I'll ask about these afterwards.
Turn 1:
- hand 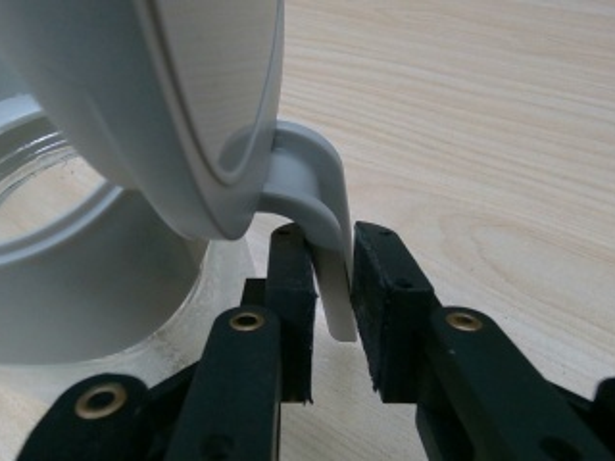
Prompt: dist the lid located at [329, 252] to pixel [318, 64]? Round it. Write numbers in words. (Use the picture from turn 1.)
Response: twenty-one centimetres

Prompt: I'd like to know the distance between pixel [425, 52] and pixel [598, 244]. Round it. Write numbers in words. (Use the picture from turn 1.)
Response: sixteen centimetres

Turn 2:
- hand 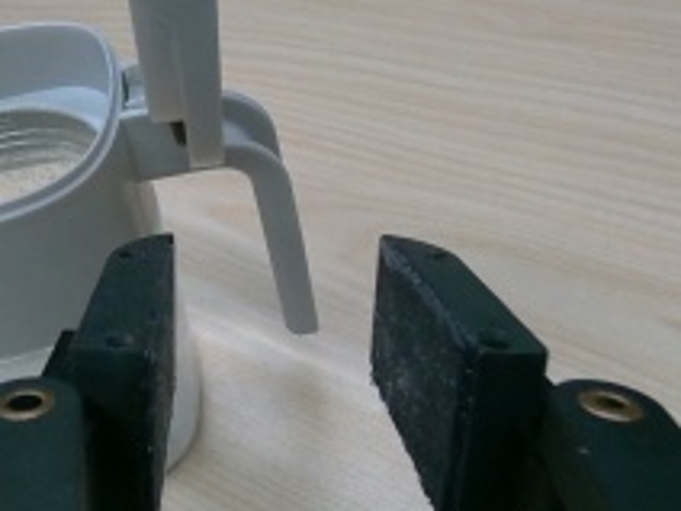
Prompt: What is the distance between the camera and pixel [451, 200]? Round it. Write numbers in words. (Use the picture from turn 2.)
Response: twenty-seven centimetres

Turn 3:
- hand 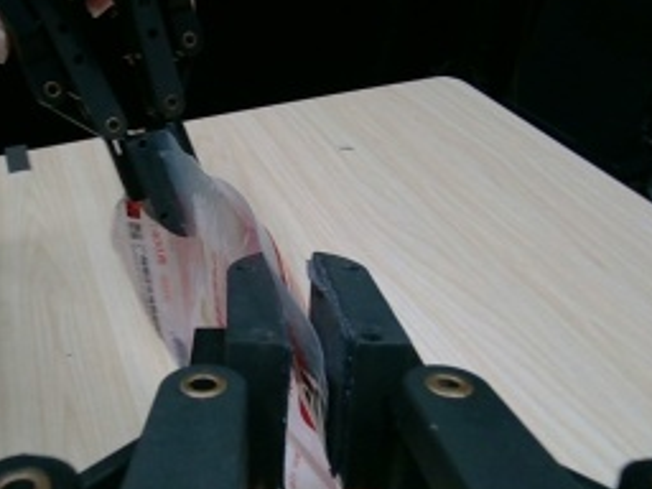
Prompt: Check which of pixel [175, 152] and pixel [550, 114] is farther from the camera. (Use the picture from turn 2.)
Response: pixel [550, 114]

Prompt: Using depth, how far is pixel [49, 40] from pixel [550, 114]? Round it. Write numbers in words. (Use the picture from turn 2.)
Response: twenty-one centimetres

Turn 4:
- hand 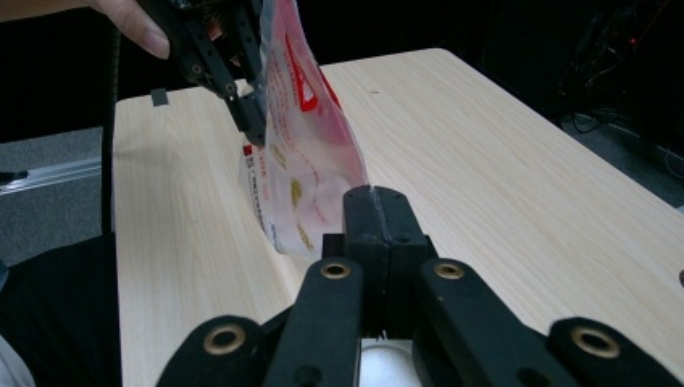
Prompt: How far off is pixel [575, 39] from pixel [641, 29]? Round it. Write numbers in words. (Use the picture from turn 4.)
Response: fifty centimetres

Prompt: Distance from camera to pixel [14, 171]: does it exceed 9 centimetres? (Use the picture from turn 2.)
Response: yep

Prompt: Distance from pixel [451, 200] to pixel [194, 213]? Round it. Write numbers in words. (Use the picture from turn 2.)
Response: ten centimetres

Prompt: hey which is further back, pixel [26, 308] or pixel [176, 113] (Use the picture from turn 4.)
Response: pixel [176, 113]

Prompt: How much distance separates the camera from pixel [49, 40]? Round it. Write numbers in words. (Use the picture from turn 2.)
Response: sixteen centimetres

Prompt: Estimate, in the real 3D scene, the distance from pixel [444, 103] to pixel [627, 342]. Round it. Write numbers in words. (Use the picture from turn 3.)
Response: thirty-five centimetres

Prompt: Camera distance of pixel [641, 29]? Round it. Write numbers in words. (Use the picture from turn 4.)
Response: one hundred fifty centimetres

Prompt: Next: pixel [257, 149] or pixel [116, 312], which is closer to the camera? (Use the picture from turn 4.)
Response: pixel [257, 149]

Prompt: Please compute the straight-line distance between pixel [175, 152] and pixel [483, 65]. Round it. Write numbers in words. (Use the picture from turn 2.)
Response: twenty-three centimetres

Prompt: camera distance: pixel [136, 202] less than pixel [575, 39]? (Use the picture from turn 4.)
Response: yep

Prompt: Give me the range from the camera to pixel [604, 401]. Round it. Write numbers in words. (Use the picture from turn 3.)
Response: thirty-seven centimetres

